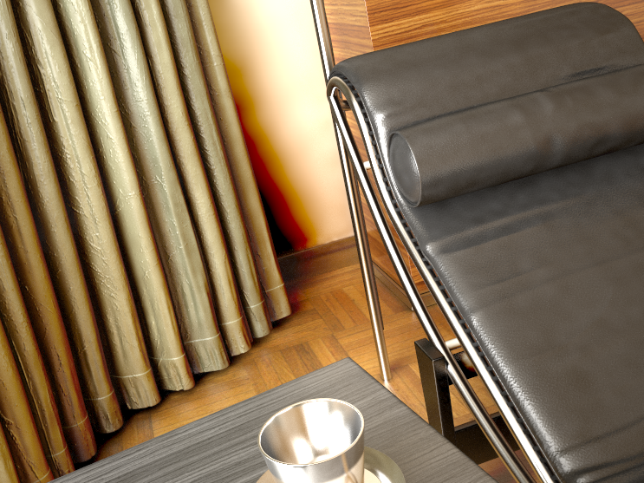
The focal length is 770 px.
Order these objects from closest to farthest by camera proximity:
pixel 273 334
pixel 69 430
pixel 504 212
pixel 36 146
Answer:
pixel 504 212 → pixel 36 146 → pixel 69 430 → pixel 273 334

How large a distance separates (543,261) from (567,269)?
37 mm

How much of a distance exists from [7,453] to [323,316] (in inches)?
39.9

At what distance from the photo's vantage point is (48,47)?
1586 mm

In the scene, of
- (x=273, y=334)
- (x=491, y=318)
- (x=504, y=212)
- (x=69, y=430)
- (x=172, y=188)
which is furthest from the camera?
(x=273, y=334)

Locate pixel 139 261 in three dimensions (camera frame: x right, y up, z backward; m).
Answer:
(-0.44, -0.05, -1.84)

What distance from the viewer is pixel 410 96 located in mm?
1331

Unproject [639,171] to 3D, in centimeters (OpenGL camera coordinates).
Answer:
(55, 12, -135)

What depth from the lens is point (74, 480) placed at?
0.84m

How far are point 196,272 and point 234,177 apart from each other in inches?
11.8

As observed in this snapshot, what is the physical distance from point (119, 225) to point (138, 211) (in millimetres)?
66

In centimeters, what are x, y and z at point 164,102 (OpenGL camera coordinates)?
(-39, 34, -185)

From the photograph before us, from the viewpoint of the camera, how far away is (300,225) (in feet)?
8.08

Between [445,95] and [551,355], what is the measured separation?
488 millimetres

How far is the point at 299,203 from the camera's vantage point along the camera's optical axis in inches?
96.0

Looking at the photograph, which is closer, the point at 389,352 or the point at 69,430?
the point at 69,430

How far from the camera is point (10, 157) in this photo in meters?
1.51

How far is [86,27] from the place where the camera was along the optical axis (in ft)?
5.38

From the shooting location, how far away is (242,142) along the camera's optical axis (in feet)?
6.80

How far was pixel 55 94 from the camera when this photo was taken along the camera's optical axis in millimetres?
1625

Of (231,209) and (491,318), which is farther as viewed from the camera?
(231,209)

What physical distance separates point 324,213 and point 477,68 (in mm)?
1164

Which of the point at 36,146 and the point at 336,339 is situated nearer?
the point at 36,146
